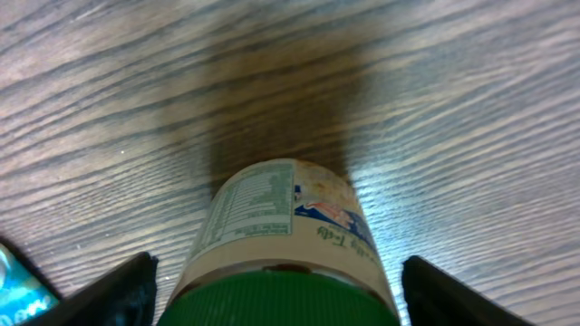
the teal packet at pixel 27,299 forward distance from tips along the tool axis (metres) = 0.029
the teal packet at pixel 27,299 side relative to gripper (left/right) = left
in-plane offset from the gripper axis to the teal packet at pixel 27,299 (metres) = 0.127 left / 0.050 down
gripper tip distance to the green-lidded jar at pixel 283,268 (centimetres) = 3.1
